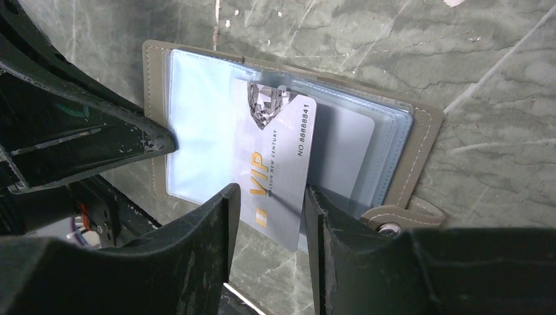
For the fingertips to be even with the VIP credit card at (273, 111), the arm must advance 2 centimeters.
